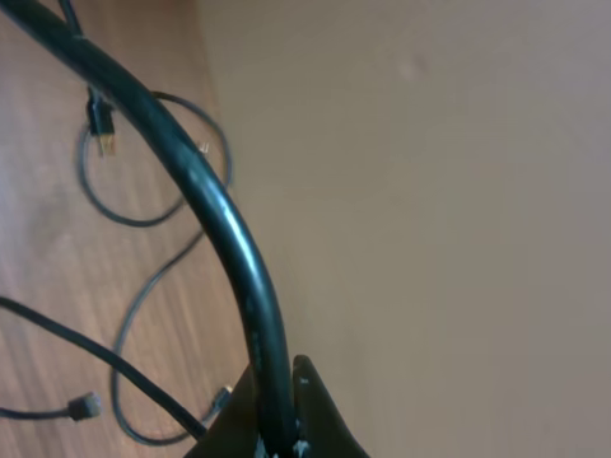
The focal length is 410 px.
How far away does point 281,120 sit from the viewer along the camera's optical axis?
17.05 inches

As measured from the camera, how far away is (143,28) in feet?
1.428

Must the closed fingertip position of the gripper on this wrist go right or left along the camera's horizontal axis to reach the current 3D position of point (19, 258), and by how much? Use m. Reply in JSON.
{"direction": "left", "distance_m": 0.227}

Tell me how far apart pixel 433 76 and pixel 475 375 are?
247 mm

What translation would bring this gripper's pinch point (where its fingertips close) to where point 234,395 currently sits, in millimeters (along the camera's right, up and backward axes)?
(-7, 5, 24)

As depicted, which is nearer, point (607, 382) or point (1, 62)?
point (607, 382)

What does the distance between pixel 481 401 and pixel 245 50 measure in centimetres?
41.2

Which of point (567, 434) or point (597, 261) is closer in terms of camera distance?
point (597, 261)

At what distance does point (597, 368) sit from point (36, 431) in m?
0.423

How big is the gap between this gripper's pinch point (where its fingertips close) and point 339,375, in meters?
0.373

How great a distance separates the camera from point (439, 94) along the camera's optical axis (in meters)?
0.328

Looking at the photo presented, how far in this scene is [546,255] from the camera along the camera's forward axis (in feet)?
0.988

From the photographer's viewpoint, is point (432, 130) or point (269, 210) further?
point (269, 210)

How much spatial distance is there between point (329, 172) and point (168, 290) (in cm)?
20.4

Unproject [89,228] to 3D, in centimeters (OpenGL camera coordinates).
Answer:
(-19.8, 0.1, -36.8)

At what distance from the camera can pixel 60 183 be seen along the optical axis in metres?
0.353

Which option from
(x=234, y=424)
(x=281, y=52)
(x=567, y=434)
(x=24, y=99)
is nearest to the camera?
(x=234, y=424)

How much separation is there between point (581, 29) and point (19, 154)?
422 millimetres

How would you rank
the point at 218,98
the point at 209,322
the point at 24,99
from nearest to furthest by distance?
the point at 24,99 → the point at 209,322 → the point at 218,98

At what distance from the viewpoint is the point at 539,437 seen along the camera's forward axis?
326mm

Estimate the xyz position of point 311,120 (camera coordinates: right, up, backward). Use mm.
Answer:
(5, 108, -410)

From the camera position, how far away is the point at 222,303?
472 mm

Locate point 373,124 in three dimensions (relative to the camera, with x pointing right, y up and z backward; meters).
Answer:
(0.060, 0.093, -0.368)

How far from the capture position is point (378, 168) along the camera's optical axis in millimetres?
373

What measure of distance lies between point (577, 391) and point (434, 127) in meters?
0.220

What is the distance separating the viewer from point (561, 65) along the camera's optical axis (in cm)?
27.5

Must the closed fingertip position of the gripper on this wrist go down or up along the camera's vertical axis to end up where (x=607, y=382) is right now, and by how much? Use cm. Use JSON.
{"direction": "down", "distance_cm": 7.1}
